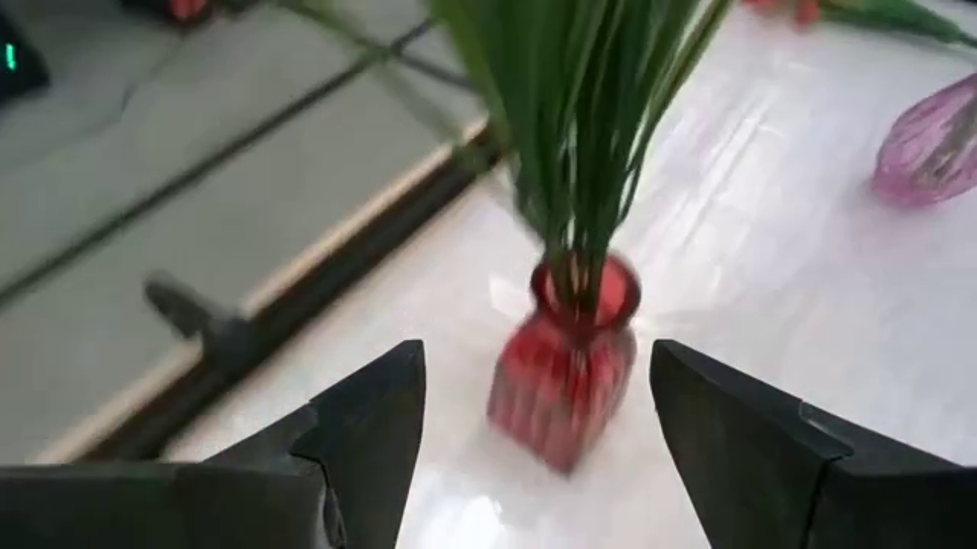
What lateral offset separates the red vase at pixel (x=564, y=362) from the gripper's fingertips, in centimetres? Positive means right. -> 1.6
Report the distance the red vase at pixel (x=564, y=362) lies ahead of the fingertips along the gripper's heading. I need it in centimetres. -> 6.6
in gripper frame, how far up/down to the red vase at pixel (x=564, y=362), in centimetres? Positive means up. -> -3.7
